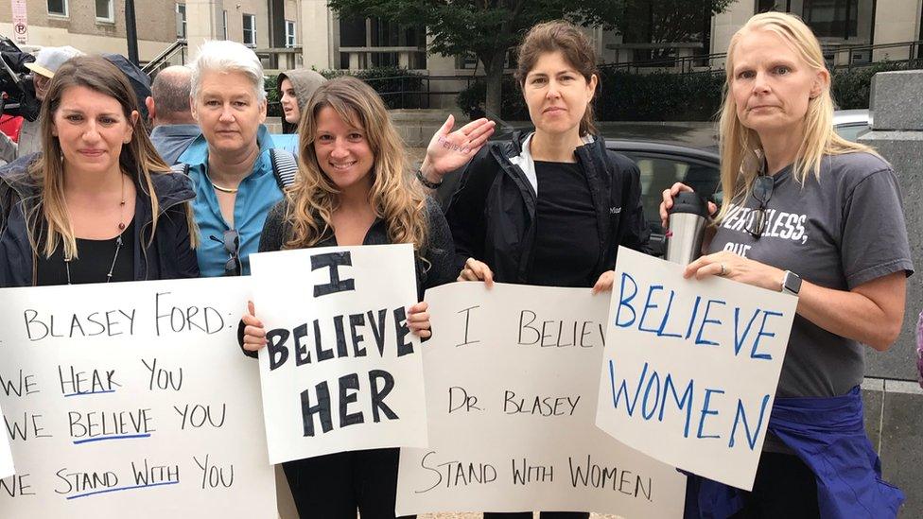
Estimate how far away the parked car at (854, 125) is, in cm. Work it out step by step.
Endpoints: (834, 125), (870, 125)
Physical size ≈ 27.9 cm
Size in pixels = 870 − 834 = 36 px
Focal length ≈ 800 px
Distance from the camera = focal length × physical size / size in pixels = 800 × 27.9 / 36 = 620.0 cm
